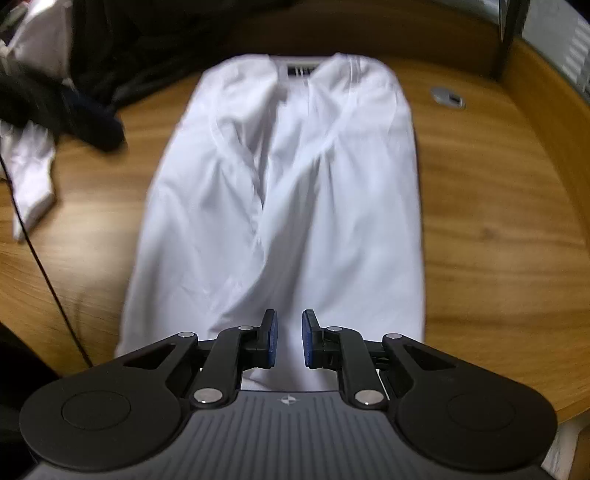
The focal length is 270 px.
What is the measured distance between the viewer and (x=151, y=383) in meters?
0.057

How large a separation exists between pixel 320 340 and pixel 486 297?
0.565 ft

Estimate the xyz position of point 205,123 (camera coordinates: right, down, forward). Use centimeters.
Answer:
(-8.3, -13.3, 25.6)

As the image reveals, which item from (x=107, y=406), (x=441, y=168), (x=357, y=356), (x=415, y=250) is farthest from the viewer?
(x=441, y=168)

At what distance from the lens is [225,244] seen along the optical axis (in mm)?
206

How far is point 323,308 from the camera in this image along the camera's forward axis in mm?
180

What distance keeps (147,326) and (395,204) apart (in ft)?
0.702

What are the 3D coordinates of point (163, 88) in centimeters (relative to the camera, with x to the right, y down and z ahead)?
(-21.8, -29.2, 39.3)

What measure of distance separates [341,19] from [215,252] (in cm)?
45.8

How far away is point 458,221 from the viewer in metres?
0.219

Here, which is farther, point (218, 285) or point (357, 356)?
point (218, 285)

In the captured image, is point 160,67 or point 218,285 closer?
point 218,285

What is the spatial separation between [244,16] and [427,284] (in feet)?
1.629

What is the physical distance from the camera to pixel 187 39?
361mm

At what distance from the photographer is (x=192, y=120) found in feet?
0.894

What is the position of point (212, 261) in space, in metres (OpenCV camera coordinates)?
(-0.055, 0.006, 0.202)

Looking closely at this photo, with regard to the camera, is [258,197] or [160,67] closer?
[258,197]

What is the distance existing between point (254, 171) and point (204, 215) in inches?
2.14

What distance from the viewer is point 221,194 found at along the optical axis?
0.717 ft

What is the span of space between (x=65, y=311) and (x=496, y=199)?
1.545 feet

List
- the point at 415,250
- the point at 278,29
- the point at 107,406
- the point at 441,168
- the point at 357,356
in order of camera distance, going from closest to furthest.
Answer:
the point at 107,406
the point at 357,356
the point at 415,250
the point at 441,168
the point at 278,29

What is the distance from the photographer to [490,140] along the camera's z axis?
0.272m

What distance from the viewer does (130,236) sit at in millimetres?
250
